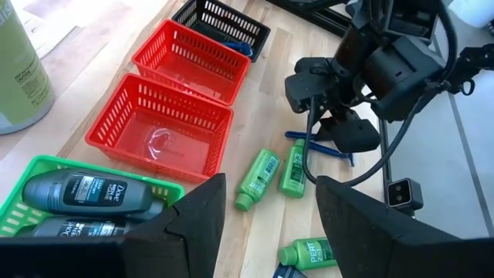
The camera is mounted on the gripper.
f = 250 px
(1) After a horizontal flip of this photo, the gripper would be on which side of the green mini bottle at 292,185: right or left?
A. right
B. left
Solution: A.
(2) To tow the green basket at 19,216 further from the centre of the photo, which side of it should the rope be tied to, right or left?
A. left
B. right
Solution: A.
